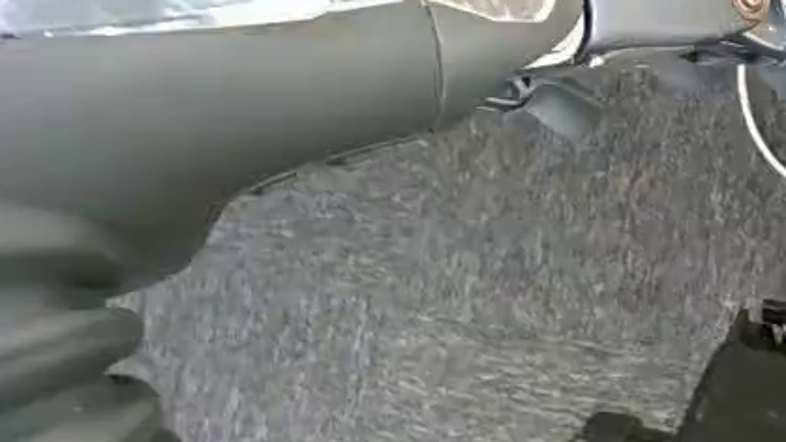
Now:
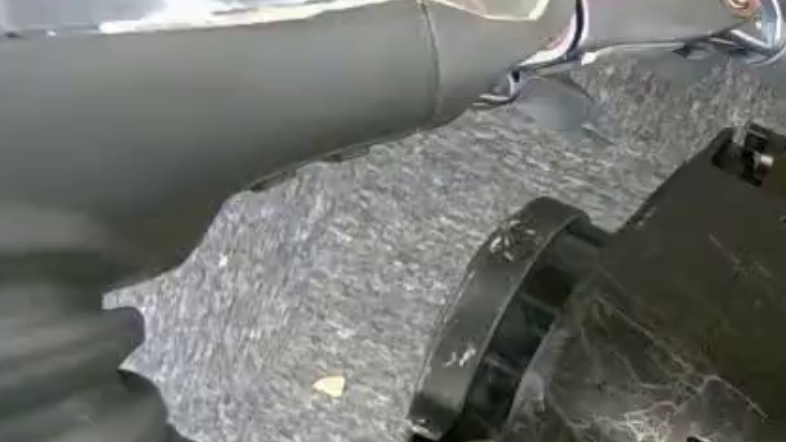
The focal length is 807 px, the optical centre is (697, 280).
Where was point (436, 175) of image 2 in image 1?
[450, 427]
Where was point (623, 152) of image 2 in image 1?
[628, 361]
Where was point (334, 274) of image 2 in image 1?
out of view
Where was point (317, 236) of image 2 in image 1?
out of view
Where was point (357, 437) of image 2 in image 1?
out of view
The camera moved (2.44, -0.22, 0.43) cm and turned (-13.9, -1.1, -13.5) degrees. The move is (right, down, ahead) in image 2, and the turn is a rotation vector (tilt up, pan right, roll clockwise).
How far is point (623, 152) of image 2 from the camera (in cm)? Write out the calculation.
Match in image 1: (628, 361)
Lens distortion: small
With the camera's turn undone = (628, 361) rotated by (13.9, 1.1, 13.5) degrees = (649, 149)
Shift in x = 649 − 623 = 26 px
Pixels from centre = 649 − 697 = -48 px
Depth = (focal length × move right − pixels from centre × move ahead) / shift = (807 × 2.44 − (-48) × 0.43) / 26 = (1969.08 − (-20.64)) / 26 = 1989.72 / 26 = 76.5 cm
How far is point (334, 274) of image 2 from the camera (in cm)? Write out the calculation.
Match in image 1: out of view, so can't triangulate
Depth ≈ 80.8 cm
